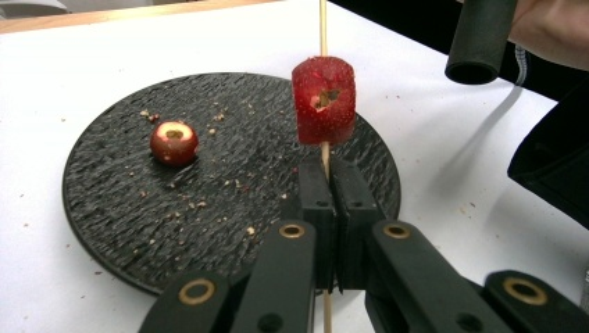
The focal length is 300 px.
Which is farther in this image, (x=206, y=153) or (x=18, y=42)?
(x=18, y=42)

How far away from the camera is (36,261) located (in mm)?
152

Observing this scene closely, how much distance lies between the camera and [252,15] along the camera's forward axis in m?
0.450

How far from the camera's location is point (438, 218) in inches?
8.47

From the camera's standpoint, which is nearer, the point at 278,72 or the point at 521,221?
the point at 521,221

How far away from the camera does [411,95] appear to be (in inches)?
13.64

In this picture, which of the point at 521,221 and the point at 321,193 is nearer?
the point at 321,193

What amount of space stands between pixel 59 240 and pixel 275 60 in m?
0.277

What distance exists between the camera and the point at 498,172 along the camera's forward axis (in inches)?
10.43

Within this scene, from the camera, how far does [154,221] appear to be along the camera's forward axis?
0.163 metres

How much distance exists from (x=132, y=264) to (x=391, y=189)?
154 mm

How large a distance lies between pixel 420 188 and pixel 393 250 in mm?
188

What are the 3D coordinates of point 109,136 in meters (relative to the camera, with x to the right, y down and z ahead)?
(-0.122, -0.020, 0.196)

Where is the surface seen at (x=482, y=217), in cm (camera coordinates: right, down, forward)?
(14.0, 3.8, 22.3)

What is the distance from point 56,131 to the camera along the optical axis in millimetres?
219

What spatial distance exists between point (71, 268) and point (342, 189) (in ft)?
0.493

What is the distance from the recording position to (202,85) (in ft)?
0.844

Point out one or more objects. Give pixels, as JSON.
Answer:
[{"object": "stick", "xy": [322, 28]}]
